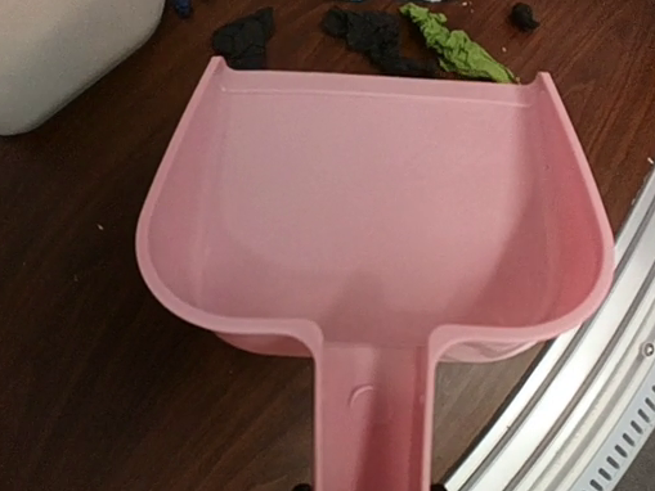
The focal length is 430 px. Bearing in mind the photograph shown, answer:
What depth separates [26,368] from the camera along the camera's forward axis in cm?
25.7

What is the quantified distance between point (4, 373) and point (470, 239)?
330mm

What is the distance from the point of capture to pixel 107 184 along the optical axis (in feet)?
0.90

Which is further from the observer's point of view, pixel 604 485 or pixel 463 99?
pixel 604 485

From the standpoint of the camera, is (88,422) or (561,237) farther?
(88,422)

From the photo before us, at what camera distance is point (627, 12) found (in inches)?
12.04

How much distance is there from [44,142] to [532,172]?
12.82 inches

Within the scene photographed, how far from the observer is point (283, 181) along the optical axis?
0.15 meters

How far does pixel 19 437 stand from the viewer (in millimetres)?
250

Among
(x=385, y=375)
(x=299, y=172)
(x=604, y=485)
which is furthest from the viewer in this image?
(x=604, y=485)

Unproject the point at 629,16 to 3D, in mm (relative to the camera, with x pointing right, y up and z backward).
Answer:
(281, 229, -305)

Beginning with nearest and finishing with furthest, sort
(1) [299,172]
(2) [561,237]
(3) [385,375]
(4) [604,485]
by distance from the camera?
(3) [385,375] → (2) [561,237] → (1) [299,172] → (4) [604,485]

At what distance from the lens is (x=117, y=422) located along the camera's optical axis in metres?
0.25

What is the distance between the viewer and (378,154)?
15.5 centimetres

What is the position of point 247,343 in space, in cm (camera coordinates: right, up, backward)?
(-2.0, -2.4, -10.5)

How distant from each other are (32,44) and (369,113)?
0.697 feet

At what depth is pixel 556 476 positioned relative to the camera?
24.8 cm

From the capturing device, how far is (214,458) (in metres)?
0.25

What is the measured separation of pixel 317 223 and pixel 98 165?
0.21m

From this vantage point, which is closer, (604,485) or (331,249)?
(331,249)

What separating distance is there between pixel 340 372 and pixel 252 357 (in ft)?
0.59

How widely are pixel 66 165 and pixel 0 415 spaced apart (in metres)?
0.20

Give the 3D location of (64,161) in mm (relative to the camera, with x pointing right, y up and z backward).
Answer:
(-194, 65, -277)
